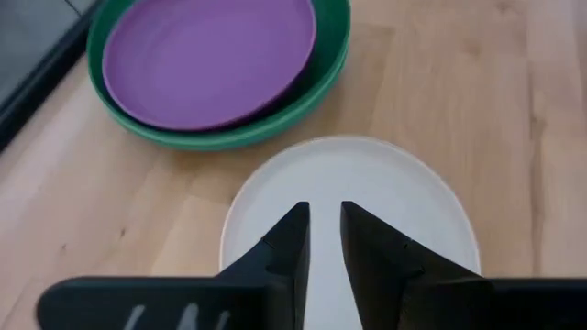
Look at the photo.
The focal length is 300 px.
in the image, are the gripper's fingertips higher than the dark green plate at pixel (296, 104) No
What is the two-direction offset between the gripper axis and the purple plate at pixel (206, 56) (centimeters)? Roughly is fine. 10 centimetres left and 6 centimetres up
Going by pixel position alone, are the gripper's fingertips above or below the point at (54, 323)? Above
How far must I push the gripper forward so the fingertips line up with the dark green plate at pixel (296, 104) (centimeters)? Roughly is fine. Around 15 centimetres
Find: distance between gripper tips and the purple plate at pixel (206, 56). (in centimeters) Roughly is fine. Around 24 centimetres
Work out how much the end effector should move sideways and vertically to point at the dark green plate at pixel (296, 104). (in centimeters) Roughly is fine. 1 centimetre to the left, then 2 centimetres up
